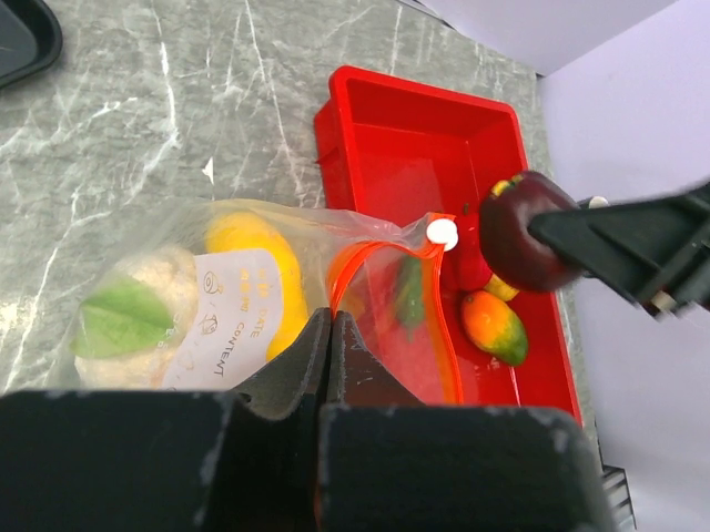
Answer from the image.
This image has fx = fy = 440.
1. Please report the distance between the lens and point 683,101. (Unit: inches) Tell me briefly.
25.1 inches, roughly.
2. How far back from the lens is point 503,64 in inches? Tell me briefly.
28.7 inches or so.
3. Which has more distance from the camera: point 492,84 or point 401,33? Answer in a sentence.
That's point 492,84.
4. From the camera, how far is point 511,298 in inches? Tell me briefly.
Roughly 23.0 inches from the viewpoint.
